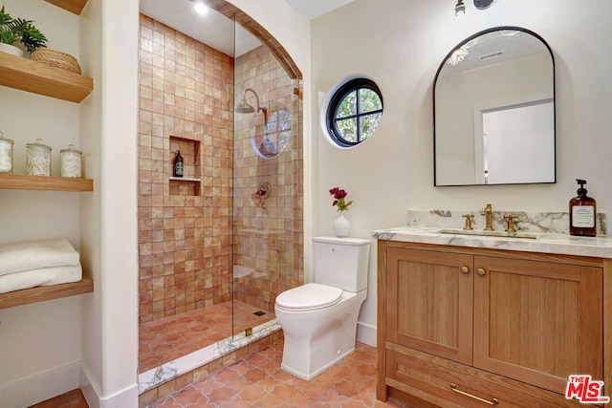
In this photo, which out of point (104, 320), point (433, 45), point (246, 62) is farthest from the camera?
point (246, 62)

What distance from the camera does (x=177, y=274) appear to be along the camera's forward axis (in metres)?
2.87

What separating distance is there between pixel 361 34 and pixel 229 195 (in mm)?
1982

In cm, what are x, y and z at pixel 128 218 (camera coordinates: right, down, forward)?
(-91, 7, 157)

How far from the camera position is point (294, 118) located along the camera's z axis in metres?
2.64

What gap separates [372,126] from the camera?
244 cm

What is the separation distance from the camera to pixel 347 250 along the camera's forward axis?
88.5 inches

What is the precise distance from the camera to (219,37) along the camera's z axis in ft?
9.58

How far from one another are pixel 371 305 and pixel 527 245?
1.30m

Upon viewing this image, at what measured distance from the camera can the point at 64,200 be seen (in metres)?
1.76

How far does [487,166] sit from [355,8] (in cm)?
163

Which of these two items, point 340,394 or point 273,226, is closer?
point 340,394

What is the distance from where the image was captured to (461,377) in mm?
1444

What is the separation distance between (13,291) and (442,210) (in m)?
2.33

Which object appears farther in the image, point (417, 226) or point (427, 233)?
point (417, 226)

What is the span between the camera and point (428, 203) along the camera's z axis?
81.4 inches

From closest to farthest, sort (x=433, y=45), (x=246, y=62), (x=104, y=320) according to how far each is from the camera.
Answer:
1. (x=104, y=320)
2. (x=433, y=45)
3. (x=246, y=62)

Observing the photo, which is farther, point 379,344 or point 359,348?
point 359,348

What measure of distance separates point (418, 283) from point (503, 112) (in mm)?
1141

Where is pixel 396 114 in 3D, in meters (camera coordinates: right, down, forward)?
(0.66, -0.65, 2.21)

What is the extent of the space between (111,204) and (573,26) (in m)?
2.56

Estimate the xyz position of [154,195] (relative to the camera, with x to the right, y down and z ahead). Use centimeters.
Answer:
(-135, -8, 271)

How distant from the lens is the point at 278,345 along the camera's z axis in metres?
2.33
